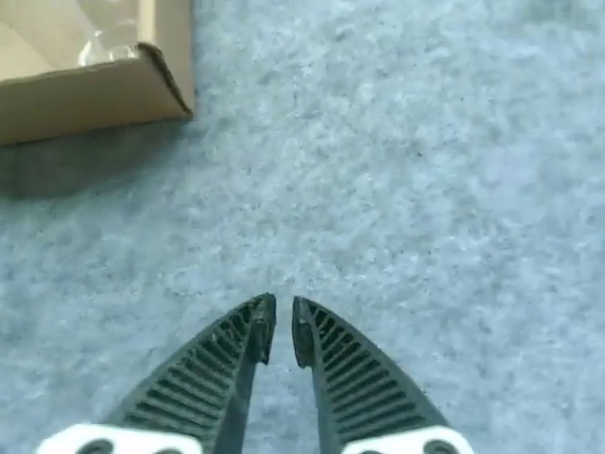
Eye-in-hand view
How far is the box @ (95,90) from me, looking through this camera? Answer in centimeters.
14.1

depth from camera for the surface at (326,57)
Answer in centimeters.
16.7

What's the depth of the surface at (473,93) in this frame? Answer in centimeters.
15.8

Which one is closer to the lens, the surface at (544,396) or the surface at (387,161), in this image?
surface at (544,396)

